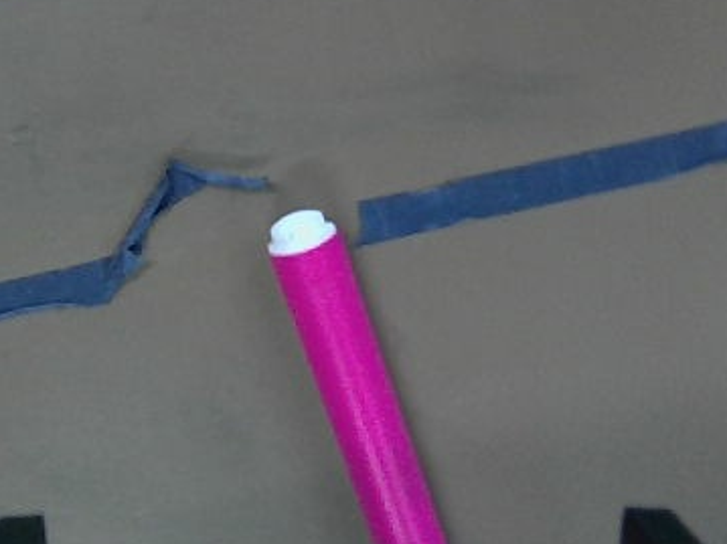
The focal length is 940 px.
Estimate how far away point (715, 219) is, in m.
0.217
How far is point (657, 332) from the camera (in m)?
0.219
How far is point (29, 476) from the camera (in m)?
0.211
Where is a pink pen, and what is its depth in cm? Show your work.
Position in the image: (306, 247)
Endpoints: (346, 462), (409, 440)
Size in pixels = √((409 − 346)² + (462 − 440)²) = 67 px
Actual size ≈ 1.5 cm
Depth = focal length × actual size ÷ size in pixels = 940 × 1.5 ÷ 67 = 21.0 cm
